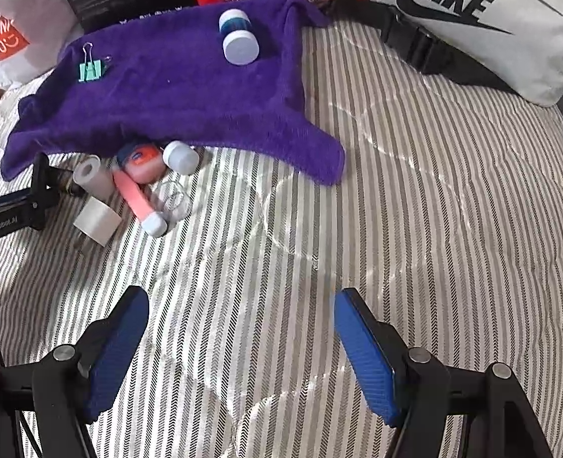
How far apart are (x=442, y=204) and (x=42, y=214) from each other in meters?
0.344

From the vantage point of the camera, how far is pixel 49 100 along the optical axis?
292 millimetres

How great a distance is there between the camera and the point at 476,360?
0.523 ft

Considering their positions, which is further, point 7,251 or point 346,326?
point 7,251

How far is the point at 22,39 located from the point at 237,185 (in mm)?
439

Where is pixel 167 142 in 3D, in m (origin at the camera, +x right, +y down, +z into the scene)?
(-0.097, -0.074, 0.245)

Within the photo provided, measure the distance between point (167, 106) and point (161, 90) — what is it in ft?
0.103

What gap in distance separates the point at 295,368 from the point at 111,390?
12.3 cm

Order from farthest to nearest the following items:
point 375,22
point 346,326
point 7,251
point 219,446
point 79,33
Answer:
point 79,33 → point 375,22 → point 7,251 → point 219,446 → point 346,326

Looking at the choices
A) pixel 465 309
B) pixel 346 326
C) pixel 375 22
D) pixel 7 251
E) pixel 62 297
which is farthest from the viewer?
pixel 375 22

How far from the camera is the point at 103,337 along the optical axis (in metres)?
0.075

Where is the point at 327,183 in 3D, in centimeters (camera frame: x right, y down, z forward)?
(3.3, -3.2, 21.7)

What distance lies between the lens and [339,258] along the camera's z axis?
0.199 metres

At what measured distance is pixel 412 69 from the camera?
0.275 metres

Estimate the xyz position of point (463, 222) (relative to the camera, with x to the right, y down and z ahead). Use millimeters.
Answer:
(136, -3, 201)

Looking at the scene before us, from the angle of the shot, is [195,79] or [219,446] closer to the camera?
[219,446]

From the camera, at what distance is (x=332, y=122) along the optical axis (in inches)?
9.79

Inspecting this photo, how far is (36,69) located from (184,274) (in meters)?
0.481

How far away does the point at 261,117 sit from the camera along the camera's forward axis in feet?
0.691

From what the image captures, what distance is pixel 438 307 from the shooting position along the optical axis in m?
0.178

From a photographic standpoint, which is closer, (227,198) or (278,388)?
(278,388)

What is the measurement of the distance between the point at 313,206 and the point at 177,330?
0.415 ft

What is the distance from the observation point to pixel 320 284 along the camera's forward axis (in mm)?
194
